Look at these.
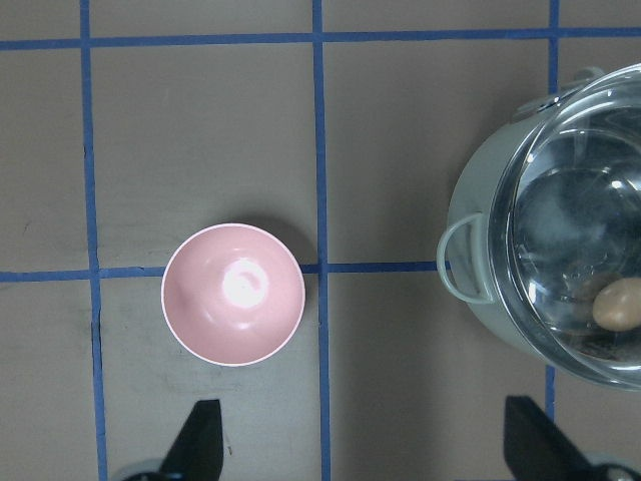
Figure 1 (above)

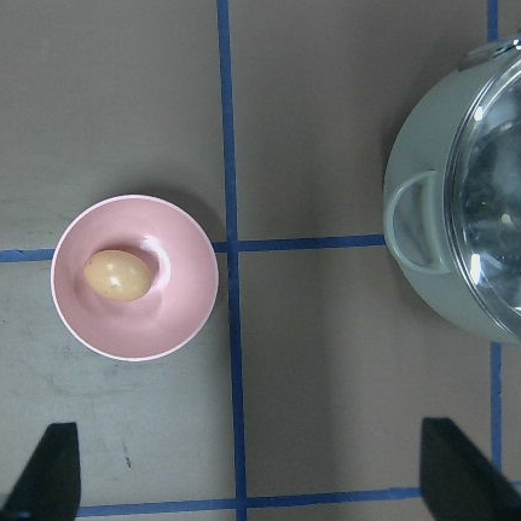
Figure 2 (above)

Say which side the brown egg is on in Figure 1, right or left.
right
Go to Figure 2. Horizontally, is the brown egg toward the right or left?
left
